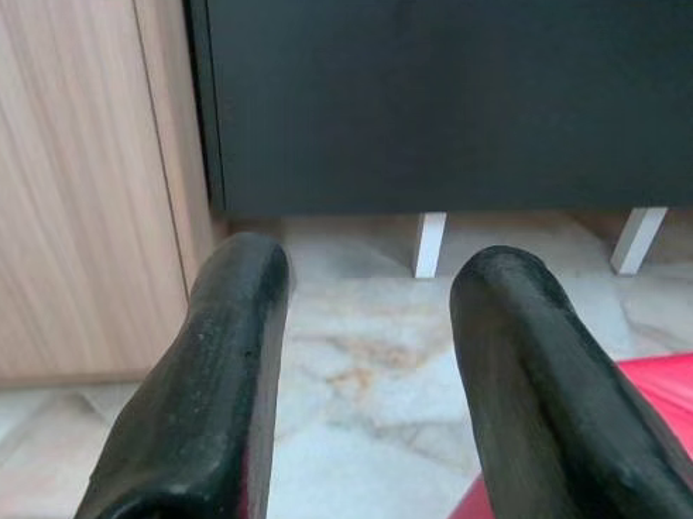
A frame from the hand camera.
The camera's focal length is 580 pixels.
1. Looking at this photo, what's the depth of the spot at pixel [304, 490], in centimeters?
about 73.8 centimeters
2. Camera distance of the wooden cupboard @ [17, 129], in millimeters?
about 518 millimeters
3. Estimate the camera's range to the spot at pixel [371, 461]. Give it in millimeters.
about 776 millimeters
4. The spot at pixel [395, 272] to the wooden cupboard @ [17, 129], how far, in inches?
about 27.8 inches
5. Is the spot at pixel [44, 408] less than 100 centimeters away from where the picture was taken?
yes
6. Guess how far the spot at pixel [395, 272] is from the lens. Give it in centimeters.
about 108.1 centimeters
